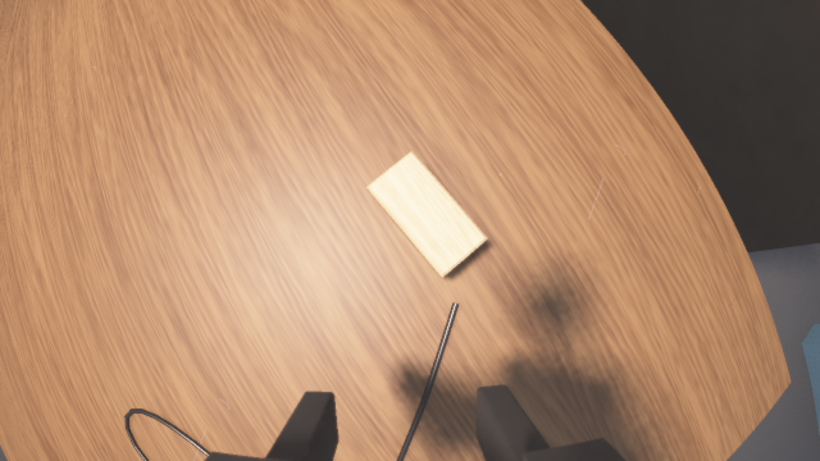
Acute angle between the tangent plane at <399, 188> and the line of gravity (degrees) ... 90 deg
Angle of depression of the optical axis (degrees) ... 83 deg
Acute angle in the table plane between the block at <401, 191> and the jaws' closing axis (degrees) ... 52 deg
